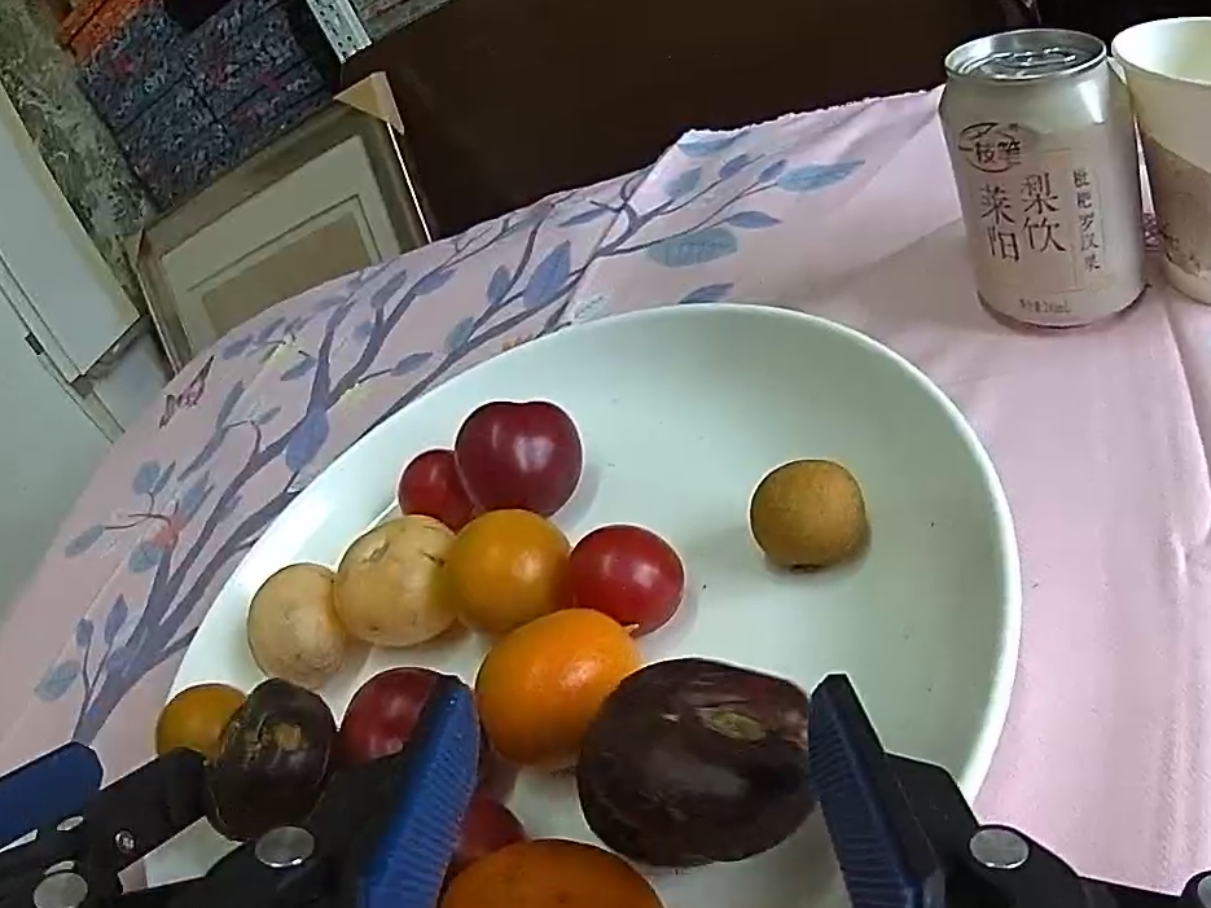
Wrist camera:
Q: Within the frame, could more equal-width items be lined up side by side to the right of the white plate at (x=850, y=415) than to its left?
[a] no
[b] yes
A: a
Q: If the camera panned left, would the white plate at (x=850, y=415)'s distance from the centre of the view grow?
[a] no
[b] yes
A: b
